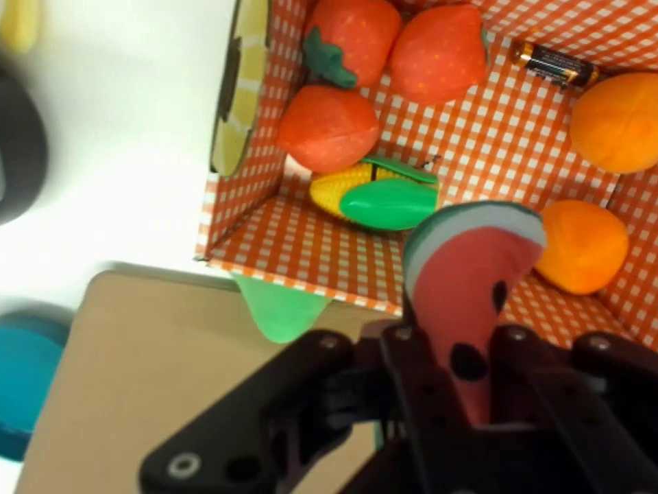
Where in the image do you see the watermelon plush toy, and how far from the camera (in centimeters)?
[472,274], 13.8 centimeters

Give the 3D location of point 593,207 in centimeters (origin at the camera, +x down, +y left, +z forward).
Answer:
(-2.5, -16.4, 31.0)

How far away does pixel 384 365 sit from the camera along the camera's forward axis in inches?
4.40

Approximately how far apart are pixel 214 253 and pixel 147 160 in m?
0.12

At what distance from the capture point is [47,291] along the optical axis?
0.37 metres

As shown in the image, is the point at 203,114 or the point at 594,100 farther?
the point at 203,114

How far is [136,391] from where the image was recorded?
302 millimetres

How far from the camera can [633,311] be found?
11.46 inches

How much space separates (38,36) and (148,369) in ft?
0.68

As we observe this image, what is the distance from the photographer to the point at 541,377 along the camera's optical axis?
0.330 feet

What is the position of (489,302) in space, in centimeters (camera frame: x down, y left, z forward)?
(1.5, -4.4, 13.6)

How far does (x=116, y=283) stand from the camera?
0.34m

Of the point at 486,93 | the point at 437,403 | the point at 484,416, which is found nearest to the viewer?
the point at 437,403

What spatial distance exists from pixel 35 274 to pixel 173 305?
0.11m

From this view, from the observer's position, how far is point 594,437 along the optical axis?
83mm

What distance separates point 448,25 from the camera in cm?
26.0

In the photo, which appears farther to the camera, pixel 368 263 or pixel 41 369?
pixel 41 369

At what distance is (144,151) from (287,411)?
0.28 meters
